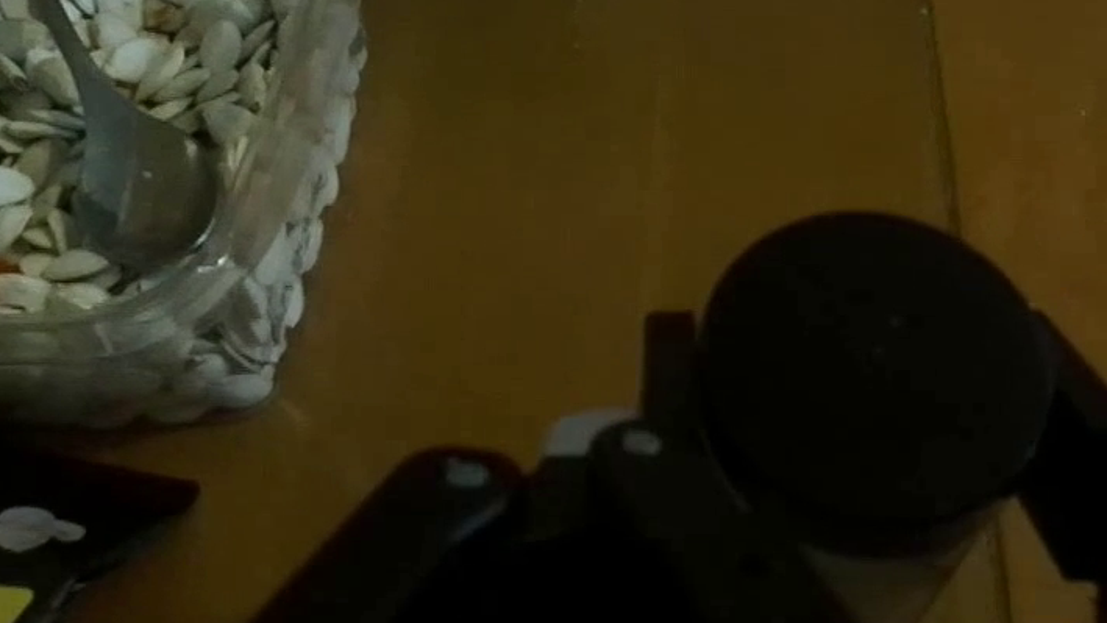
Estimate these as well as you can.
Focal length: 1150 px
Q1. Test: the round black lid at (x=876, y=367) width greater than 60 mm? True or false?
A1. False

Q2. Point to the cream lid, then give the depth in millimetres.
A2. Not in frame

